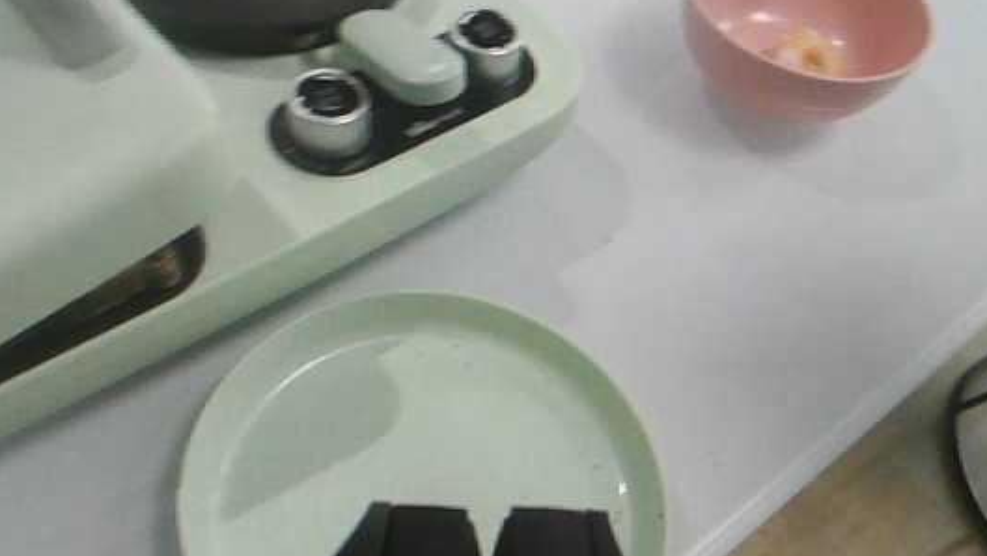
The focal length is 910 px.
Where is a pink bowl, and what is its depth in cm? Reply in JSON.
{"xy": [743, 4], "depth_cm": 54.0}
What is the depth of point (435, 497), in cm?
36.8
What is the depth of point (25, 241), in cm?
28.0
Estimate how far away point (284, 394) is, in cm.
38.0
